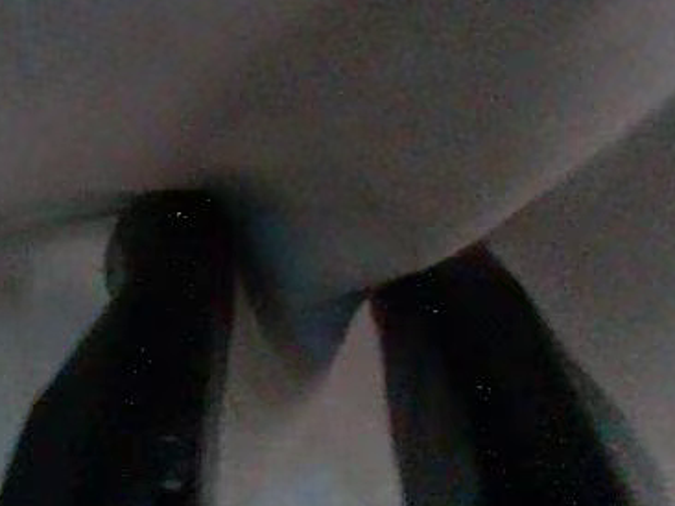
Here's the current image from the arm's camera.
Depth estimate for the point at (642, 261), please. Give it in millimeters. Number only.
97
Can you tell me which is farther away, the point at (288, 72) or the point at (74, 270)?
point at (74, 270)
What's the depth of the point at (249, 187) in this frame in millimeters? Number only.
81
